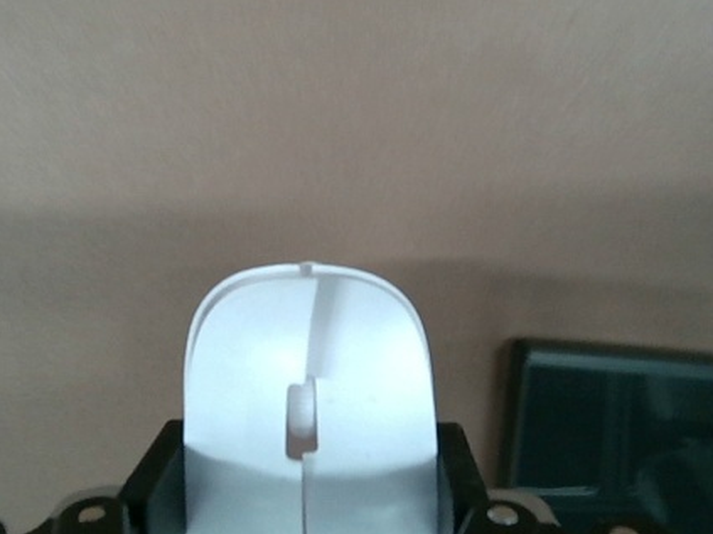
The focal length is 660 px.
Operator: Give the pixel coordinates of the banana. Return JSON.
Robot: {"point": null}
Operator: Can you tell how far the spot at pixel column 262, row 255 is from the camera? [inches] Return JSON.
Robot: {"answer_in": 7.7}
